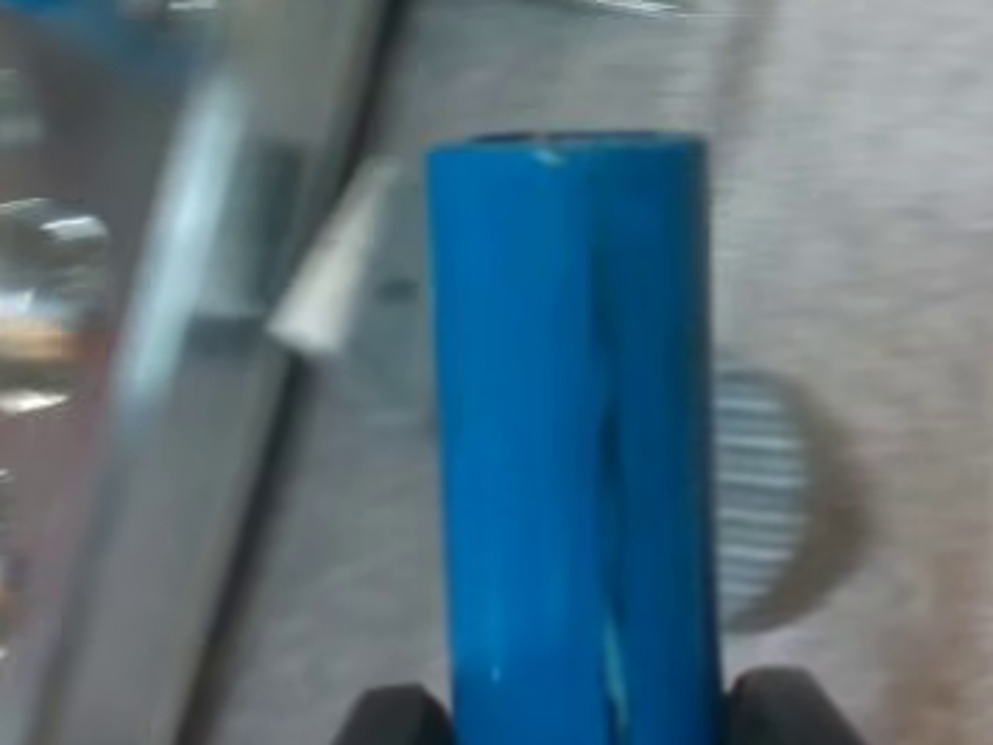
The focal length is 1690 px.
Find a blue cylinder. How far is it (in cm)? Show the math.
Location: (573, 325)
Endpoints: (443, 528), (708, 522)
Size in pixels = sqrt((708 - 443)**2 + (528 - 522)**2) = 265 px
Physical size ~ 1.5 cm
Distance from the camera = focal length * physical size / size in pixels = 1690 * 1.5 / 265 = 9.6 cm
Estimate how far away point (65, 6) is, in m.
0.323
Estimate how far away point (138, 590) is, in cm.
31.5
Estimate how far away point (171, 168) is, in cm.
30.5
